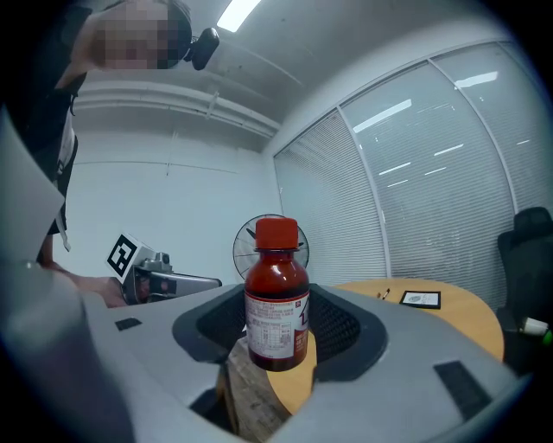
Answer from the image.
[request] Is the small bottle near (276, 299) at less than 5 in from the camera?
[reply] yes
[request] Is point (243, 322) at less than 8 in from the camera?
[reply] yes
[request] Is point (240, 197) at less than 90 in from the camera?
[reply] yes
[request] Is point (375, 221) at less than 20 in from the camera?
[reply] no
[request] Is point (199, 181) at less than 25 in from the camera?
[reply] no
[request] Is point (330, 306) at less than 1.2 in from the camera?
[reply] no
